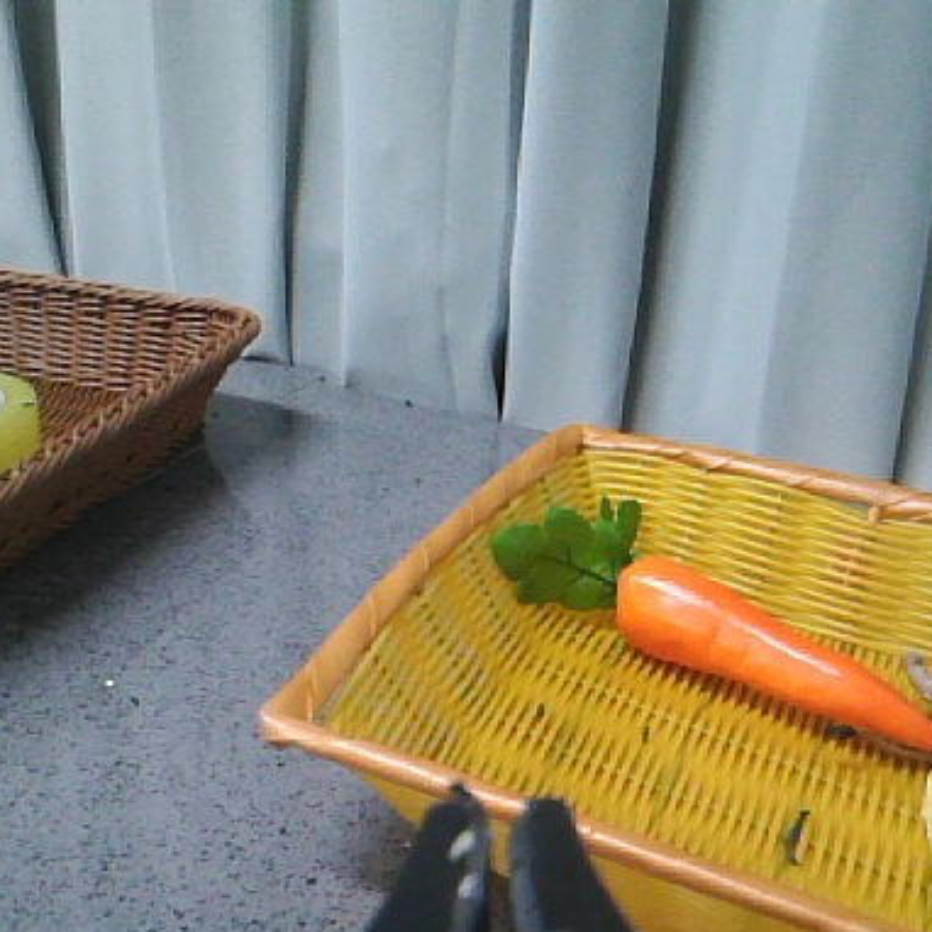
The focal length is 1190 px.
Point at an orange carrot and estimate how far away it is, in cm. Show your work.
Pixel: (686, 620)
Endpoints: (617, 591), (902, 694)
Apparent size = √((902 − 617)² + (694 − 591)²) = 303 px
Actual size ≈ 12.1 cm
Distance from the camera = focal length × actual size / apparent size = 1190 × 12.1 / 303 = 47.5 cm
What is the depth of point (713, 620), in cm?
49.1
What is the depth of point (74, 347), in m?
0.74
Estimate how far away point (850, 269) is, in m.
0.65
